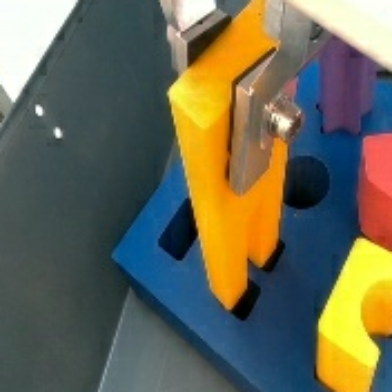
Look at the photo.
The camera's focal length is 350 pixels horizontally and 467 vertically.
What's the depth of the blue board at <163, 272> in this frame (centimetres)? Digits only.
27.5
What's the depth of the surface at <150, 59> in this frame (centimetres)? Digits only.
40.5
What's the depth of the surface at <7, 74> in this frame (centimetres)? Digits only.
35.9
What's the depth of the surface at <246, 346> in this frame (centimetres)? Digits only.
22.9
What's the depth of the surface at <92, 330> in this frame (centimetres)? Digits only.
30.4
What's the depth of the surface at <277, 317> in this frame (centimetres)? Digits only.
23.2
